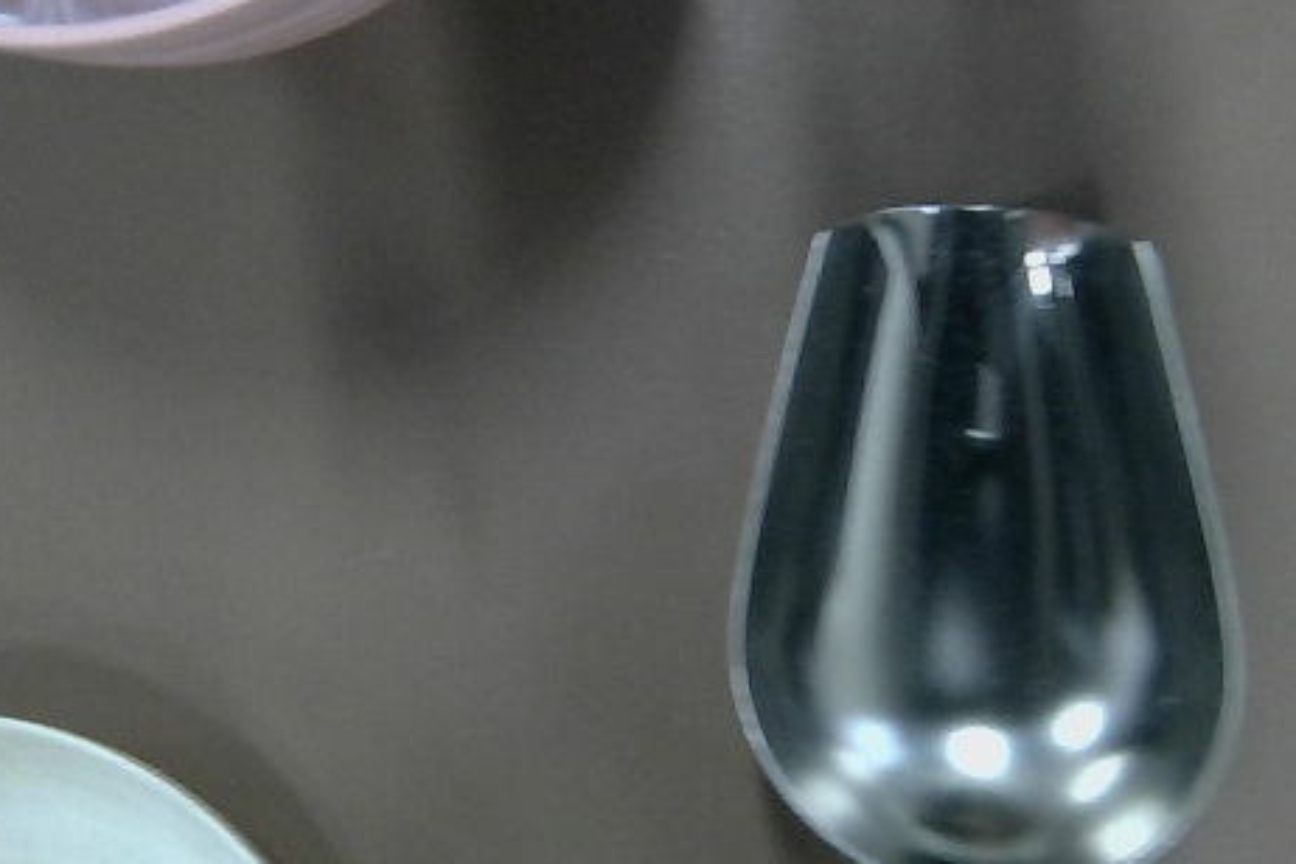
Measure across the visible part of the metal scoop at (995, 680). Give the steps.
Physical size ~ 10.0 cm
Edge pixels: (733, 680), (1241, 680)
Size in the image = 1241 - 733 = 508 px
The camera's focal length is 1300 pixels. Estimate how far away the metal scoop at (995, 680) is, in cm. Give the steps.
Depth = focal length * physical size / size in the image = 1300 * 10.0 / 508 = 25.6 cm
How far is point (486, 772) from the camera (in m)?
0.311
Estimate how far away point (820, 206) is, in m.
0.299
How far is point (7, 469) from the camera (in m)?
0.326
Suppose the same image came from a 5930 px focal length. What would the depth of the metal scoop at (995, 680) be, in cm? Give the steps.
Depth = focal length * physical size / size in the image = 5930 * 10.0 / 508 = 116.7 cm
